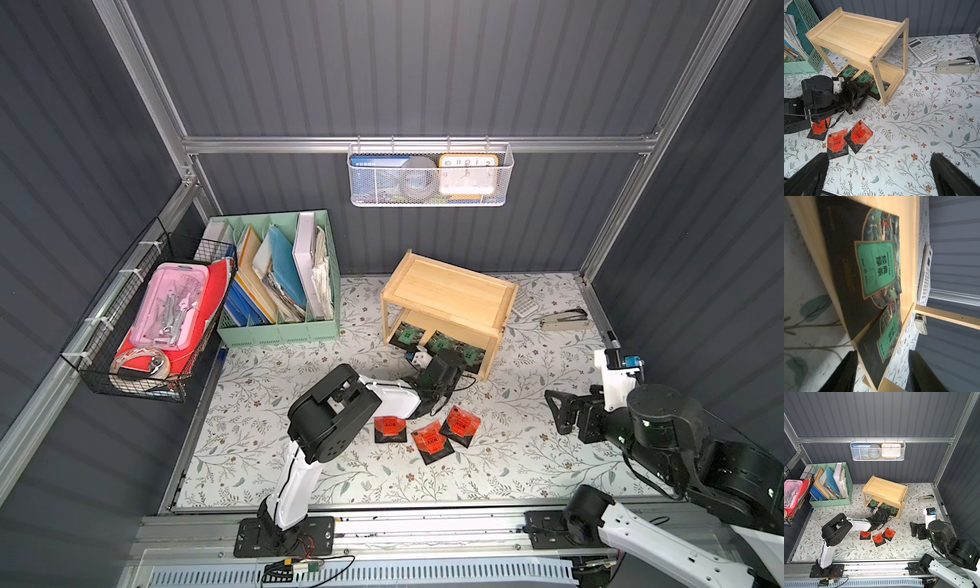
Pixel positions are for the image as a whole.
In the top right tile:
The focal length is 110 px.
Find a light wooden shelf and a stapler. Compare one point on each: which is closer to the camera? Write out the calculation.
Light wooden shelf: at (855, 35), depth ≈ 34.8 cm
Stapler: at (957, 67), depth ≈ 45.1 cm
Comparison: 34.8 < 45.1
Closer: light wooden shelf
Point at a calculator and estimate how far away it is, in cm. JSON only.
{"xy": [922, 50], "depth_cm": 54.5}
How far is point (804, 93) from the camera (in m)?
0.274
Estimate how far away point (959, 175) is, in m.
0.069
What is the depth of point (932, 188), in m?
0.303
